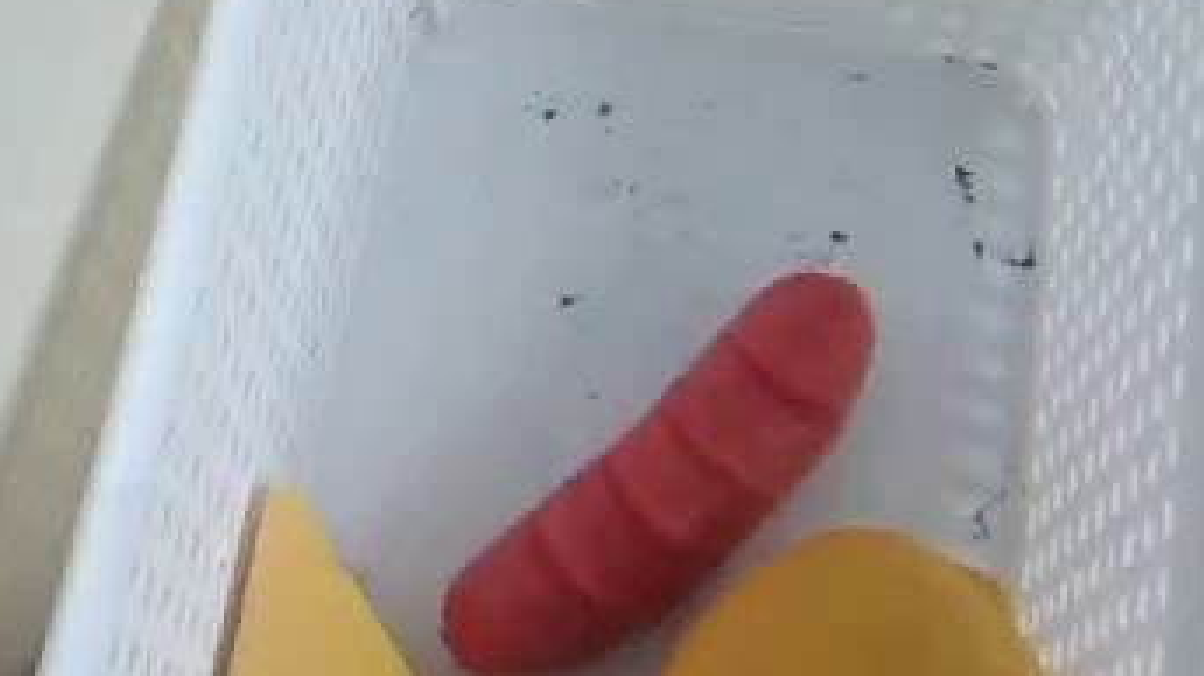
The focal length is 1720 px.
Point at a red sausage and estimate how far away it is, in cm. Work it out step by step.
Position in the image: (624, 541)
Opposite edges: (477, 672), (867, 310)
Apparent size = sqrt((867 - 477)**2 + (672 - 310)**2) = 532 px
Real size ~ 9.1 cm
Distance from the camera = focal length * real size / apparent size = 1720 * 9.1 / 532 = 29.4 cm
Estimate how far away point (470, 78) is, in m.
0.330
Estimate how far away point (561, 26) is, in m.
0.333
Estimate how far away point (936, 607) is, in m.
0.252
